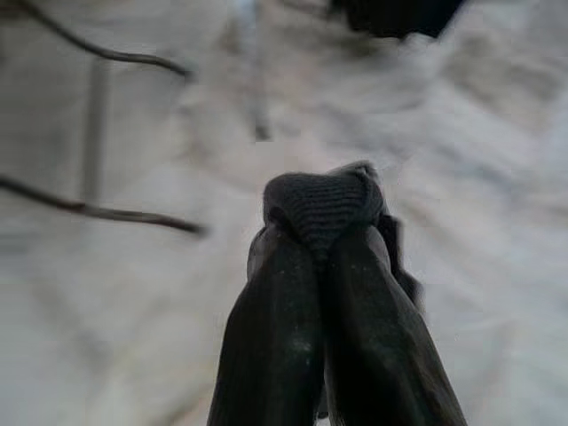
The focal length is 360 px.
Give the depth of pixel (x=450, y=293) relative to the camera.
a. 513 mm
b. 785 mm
b.
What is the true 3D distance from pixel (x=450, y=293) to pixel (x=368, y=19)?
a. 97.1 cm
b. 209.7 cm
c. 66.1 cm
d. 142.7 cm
c.
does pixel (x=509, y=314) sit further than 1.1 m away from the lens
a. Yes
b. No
b.
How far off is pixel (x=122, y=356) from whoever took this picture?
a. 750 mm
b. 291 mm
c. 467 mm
a.
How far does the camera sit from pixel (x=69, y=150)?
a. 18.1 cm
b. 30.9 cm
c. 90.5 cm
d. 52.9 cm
c.
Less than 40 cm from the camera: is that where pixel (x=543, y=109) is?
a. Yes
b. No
b.
